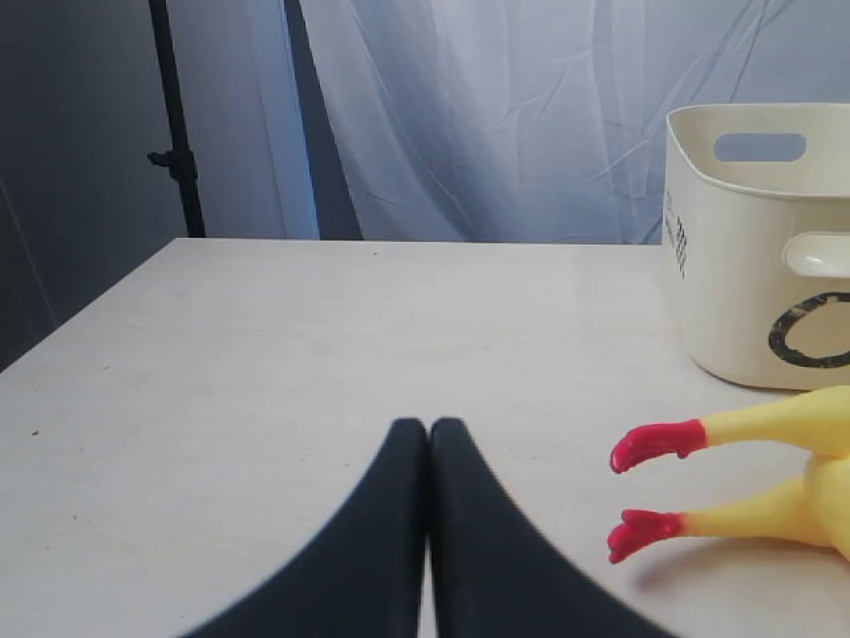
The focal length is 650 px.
[INFO] camera range to the yellow rubber chicken located at <806, 511> (cm): 32
[INFO] the yellow rubber chicken located at <806, 511> offset from gripper (L/R) (cm): 18 to the right
